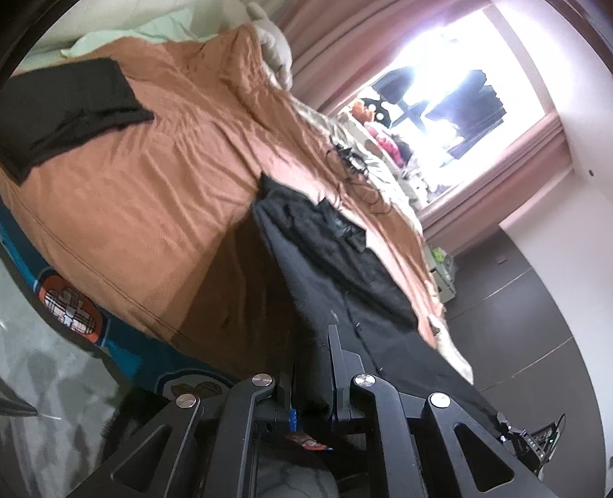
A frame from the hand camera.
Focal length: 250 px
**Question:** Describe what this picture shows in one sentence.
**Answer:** A gripper's wide-angle view of a bedroom shows dark clothing lying on a bed with an orange-brown cover, beside a bright window with pink curtains.

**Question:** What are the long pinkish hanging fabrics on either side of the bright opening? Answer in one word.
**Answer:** Curtains

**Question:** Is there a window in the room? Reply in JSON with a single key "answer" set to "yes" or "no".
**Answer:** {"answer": "yes"}

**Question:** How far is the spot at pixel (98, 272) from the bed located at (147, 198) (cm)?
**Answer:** 13 cm.

